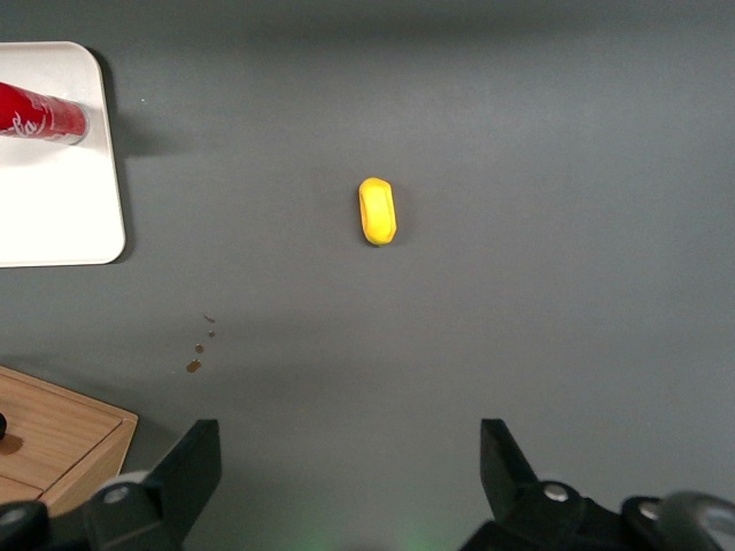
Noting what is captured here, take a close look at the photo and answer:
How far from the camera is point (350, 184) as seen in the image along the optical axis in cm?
56.5

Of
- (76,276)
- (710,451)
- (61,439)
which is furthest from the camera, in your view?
(710,451)

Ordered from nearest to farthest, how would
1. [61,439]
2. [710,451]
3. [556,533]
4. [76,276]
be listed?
[556,533] < [61,439] < [76,276] < [710,451]

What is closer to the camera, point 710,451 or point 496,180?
point 496,180

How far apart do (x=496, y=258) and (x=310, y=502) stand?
448 mm

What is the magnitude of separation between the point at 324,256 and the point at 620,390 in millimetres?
466

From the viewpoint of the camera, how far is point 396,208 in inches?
22.54

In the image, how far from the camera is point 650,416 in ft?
2.112

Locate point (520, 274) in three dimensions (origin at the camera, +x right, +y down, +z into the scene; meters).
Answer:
(0.199, -0.001, 0.595)

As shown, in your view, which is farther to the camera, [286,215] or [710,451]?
[710,451]

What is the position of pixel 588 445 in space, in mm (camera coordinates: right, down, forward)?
(319, 252, 650)

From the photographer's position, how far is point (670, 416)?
25.38 inches

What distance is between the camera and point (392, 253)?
0.585 meters

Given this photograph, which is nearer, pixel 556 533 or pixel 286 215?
pixel 556 533

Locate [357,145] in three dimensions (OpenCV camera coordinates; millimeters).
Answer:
(-19, -164, 556)

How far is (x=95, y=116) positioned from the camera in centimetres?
53.9

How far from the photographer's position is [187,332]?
599 mm

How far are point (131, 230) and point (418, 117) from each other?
39.5 centimetres

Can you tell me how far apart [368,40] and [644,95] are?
355 millimetres

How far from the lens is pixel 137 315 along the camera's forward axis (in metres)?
0.592

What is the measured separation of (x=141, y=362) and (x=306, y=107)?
40.8cm

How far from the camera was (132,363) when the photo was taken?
0.605 m

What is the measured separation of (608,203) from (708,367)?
0.291 metres
